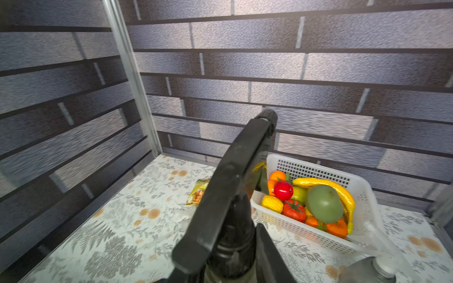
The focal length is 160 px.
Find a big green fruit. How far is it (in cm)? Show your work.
Location: (324, 205)
Edges: (312, 213), (337, 193)
Apparent size = sqrt((337 - 312)^2 + (213 - 193)^2) = 32 px
True size ≈ 8.6 cm
Depth = focal length * true size / apparent size = 160 * 8.6 / 32 = 43.0 cm
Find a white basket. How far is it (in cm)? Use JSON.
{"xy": [301, 169], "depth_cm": 62.6}
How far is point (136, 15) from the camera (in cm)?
58.2
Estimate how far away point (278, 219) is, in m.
0.468
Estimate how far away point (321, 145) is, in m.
0.601
